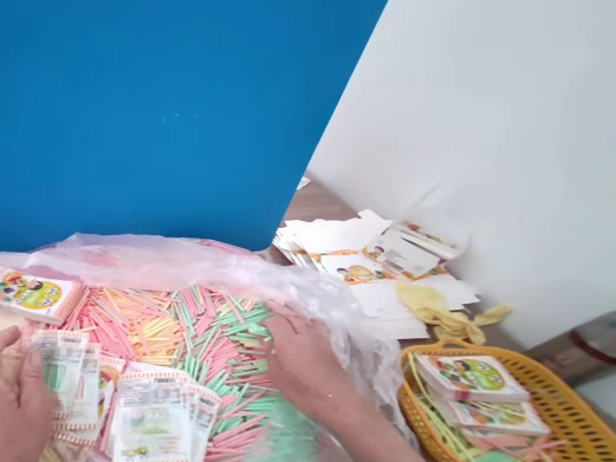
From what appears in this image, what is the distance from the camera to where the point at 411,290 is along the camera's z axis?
743 millimetres

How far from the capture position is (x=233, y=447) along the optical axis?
0.330 metres

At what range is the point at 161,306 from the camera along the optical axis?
16.76 inches

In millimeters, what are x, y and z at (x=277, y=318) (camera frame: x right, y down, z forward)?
(-30, 126, 421)

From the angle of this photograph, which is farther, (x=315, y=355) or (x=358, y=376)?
(x=358, y=376)

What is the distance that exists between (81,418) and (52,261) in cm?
21.3

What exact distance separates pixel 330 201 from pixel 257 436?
31.65 inches

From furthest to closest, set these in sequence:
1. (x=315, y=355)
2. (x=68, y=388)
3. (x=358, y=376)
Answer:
(x=358, y=376)
(x=315, y=355)
(x=68, y=388)

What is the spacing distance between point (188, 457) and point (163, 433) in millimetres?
31

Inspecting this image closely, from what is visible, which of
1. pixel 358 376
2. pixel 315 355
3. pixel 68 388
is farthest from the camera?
pixel 358 376

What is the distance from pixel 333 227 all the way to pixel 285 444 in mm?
558

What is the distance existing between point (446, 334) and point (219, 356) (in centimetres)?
42.7

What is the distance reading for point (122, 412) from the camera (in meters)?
0.292

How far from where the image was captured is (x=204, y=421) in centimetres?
32.5

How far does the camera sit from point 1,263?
0.329 m

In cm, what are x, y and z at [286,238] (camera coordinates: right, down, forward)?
(-4.2, 2.1, 78.4)

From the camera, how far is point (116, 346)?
1.148 ft

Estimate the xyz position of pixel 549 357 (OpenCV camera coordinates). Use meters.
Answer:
(0.278, 0.213, 0.611)

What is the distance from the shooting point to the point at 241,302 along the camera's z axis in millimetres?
455

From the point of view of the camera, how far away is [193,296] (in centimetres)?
44.8

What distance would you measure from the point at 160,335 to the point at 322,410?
180 mm

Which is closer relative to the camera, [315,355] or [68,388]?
[68,388]
